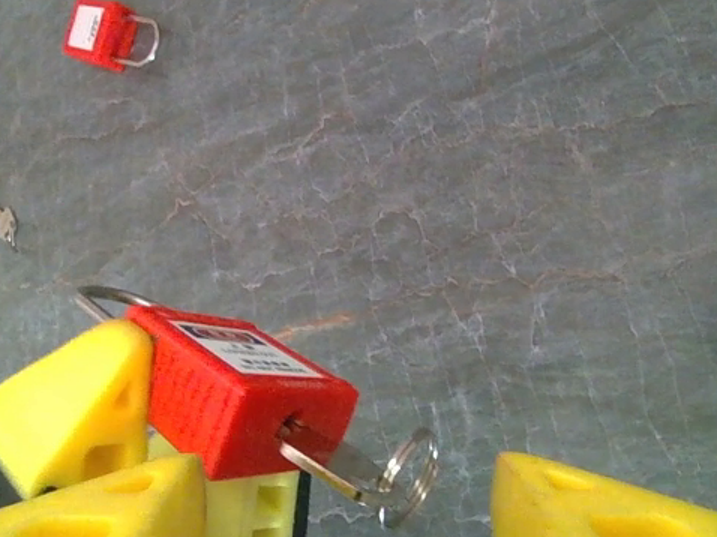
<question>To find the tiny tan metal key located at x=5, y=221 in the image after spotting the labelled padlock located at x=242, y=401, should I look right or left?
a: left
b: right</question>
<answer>a</answer>
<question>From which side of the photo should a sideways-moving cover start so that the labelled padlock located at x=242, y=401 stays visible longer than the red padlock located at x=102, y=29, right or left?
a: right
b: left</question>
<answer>b</answer>
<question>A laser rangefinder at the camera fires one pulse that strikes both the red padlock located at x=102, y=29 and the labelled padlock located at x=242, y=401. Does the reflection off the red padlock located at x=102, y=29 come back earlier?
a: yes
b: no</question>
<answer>b</answer>
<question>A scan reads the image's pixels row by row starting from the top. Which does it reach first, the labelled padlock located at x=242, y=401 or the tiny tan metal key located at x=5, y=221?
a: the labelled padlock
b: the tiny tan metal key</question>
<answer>b</answer>
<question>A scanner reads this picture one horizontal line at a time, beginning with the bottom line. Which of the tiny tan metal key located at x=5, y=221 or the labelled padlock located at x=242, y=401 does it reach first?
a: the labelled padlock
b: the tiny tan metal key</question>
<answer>a</answer>
